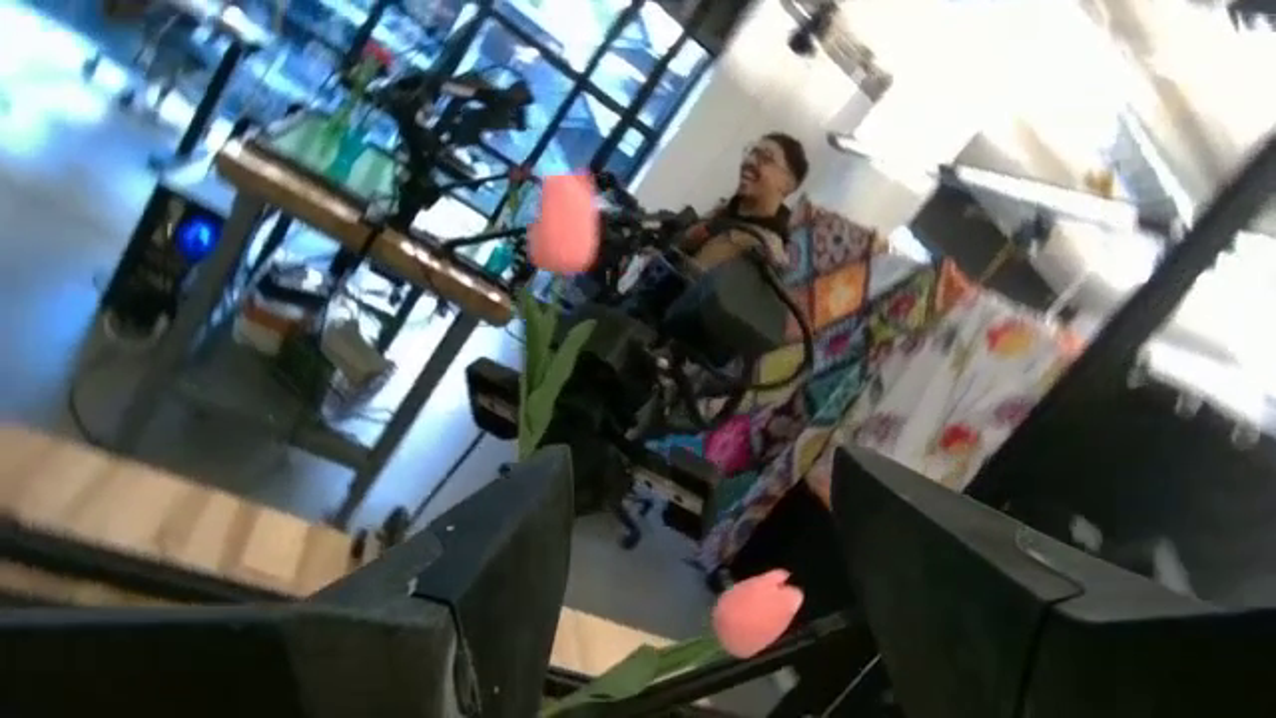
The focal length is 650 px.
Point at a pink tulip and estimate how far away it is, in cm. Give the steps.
Location: (760, 605)
Opposite edges: (718, 638), (792, 586)
Apparent span = sqrt((792 - 718)^2 + (638 - 586)^2) = 90 px
True span: about 4.6 cm
Depth = focal length * true span / apparent span = 650 * 4.6 / 90 = 33.2 cm
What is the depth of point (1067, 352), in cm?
220.3
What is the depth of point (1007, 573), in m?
0.063
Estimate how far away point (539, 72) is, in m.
3.799
